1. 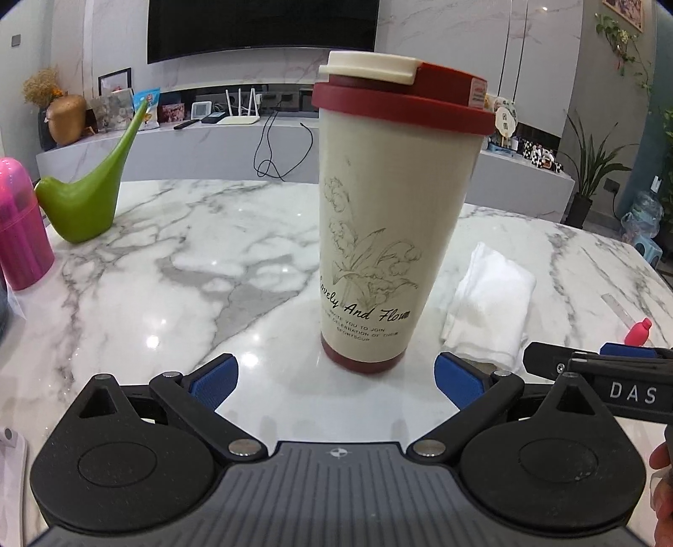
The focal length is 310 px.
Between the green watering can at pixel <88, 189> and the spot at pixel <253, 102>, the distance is 1315 mm.
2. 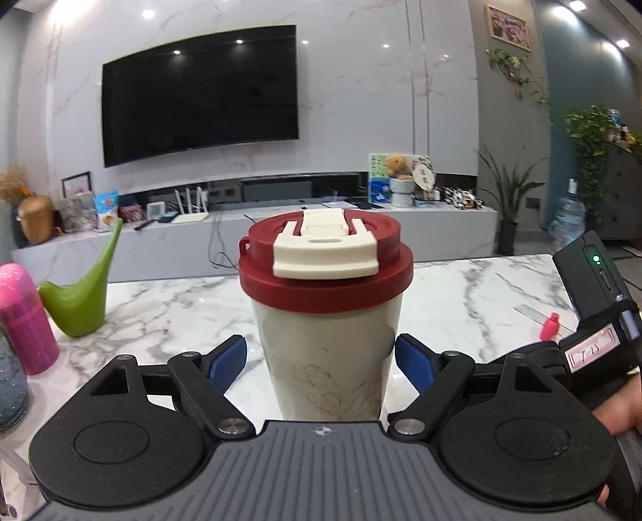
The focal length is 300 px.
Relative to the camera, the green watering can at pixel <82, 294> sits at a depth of 337 mm.
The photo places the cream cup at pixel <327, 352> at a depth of 116 mm.
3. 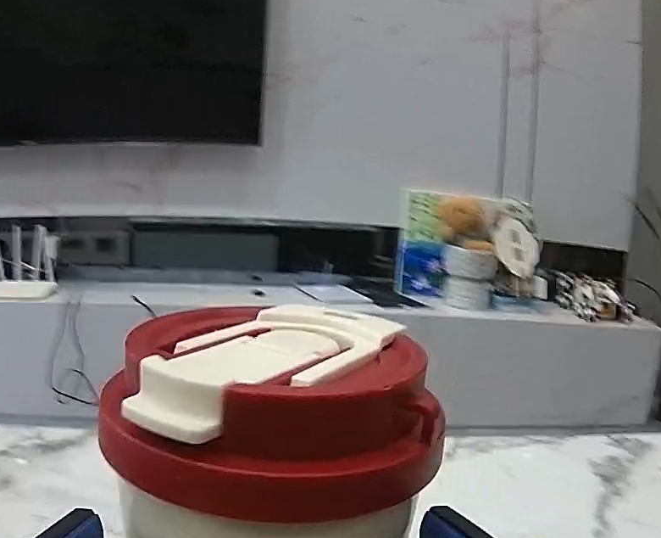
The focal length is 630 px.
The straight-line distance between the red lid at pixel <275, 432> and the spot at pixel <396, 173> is 1632 mm.
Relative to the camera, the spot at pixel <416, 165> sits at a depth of 1704 mm.
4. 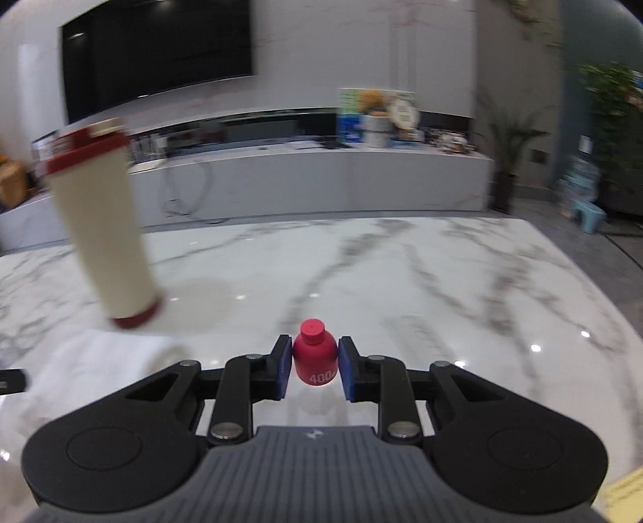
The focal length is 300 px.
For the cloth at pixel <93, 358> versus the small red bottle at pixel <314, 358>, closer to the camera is the small red bottle.
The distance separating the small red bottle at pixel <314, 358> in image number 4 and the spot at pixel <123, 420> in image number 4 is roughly 83 mm.
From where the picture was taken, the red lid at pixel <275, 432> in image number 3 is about 103 mm away.
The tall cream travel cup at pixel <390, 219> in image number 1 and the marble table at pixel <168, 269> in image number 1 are 240 mm apart.
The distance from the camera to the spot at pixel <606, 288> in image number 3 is 1717 mm.
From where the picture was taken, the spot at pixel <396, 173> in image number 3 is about 1699 mm away.
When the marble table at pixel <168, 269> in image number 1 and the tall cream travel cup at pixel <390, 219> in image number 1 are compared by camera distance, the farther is the marble table.
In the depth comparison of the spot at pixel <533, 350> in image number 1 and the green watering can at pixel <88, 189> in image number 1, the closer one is the spot at pixel <533, 350> in image number 1.
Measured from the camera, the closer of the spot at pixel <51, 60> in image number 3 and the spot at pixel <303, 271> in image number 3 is the spot at pixel <51, 60> in image number 3.
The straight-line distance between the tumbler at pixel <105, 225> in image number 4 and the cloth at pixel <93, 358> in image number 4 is 123 mm.
